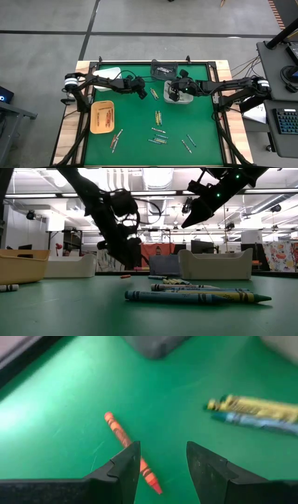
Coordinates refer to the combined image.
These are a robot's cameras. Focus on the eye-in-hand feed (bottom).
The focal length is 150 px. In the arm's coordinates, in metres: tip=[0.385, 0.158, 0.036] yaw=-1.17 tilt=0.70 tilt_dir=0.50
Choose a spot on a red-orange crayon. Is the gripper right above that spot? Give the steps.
Red-orange crayon: at (122, 437)
Spot straight below the gripper: (164, 454)
Offset right in the picture: about -0.041 m
Offset up in the picture: about 0.016 m
Picture right, in the arm's axes = (cos(yaw), sin(yaw)) = (cos(-1.17), sin(-1.17)) = (0.390, -0.921)
Picture up, in the arm's axes = (-sin(yaw), cos(yaw)) = (0.921, 0.390)
Move = offset right * picture right + offset up * picture up = -0.041 * (0.390, -0.921) + 0.016 * (0.921, 0.390) = (-0.001, 0.044) m
New position = tip + move = (0.385, 0.158) + (-0.001, 0.044) = (0.384, 0.202) m
Length of the move = sqrt((-0.001)^2 + 0.044^2) = 0.044 m
Lined up (within 0.02 m)? 0.044 >= 0.02, so no
